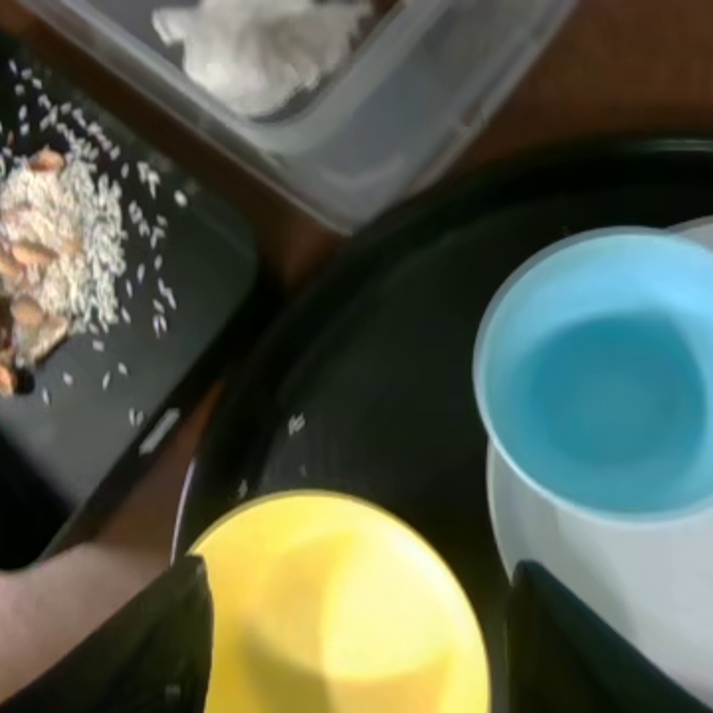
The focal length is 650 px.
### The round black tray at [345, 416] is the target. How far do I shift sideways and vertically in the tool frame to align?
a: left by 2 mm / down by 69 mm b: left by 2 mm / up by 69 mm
a

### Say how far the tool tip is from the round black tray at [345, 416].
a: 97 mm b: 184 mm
b

